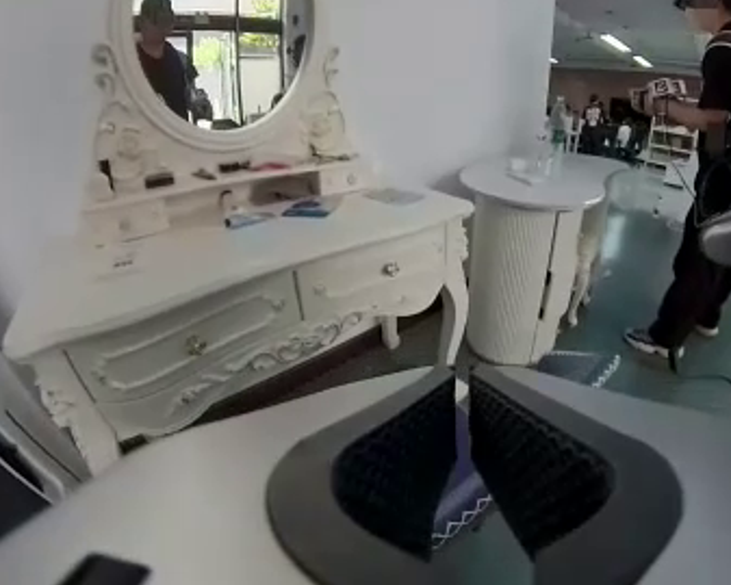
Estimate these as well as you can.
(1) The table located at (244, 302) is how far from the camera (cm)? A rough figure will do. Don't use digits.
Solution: sixty centimetres
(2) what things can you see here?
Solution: a white vanity with an oval mirror, a round-topped white cabinet, a clear bottle, people, and the gripper's jaws
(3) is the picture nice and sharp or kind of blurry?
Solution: it's kind of soft and blurry, especially in the background.
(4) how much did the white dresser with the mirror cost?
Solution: i can't tell its price from a photo.
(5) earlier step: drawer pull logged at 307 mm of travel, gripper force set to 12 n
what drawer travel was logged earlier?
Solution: 307 mm
